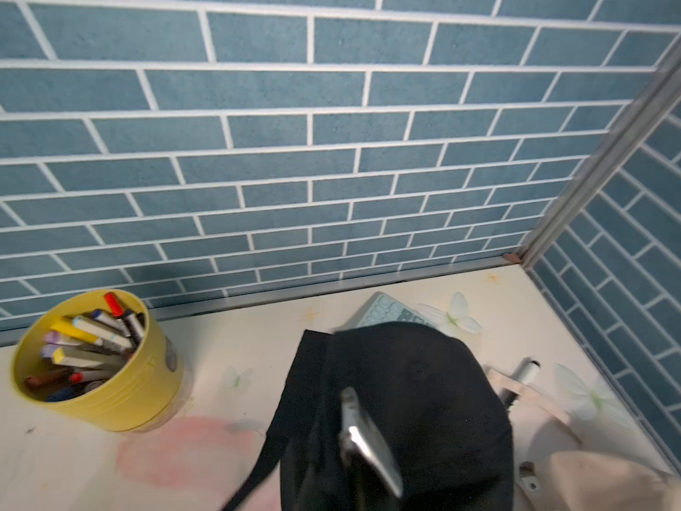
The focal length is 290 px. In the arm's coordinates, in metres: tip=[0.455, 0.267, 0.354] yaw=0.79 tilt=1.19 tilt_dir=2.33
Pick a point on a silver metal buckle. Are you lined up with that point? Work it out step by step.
Silver metal buckle: pixel (368, 443)
Where the gripper would land if it went straight down: (320, 506)
Offset right in the image: about 0.008 m
Offset up in the image: about -0.006 m (measured in the arm's xy plane; from this camera angle, the point appears above the landing spot)
Image right, in the arm's axes = (cos(yaw), sin(yaw)) = (cos(0.79), sin(0.79)) = (0.704, 0.710)
Image up, in the arm's axes = (-sin(yaw), cos(yaw)) = (-0.710, 0.704)
Move = offset right * image right + offset up * image up = 0.008 * (0.704, 0.710) + (-0.006) * (-0.710, 0.704) = (0.010, 0.001) m
New position = tip + move = (0.455, 0.267) + (0.010, 0.001) = (0.465, 0.268) m
Distance to move = sqrt(0.010^2 + 0.001^2) = 0.010 m
Lined up (within 0.02 m)? 0.010 < 0.02, so yes
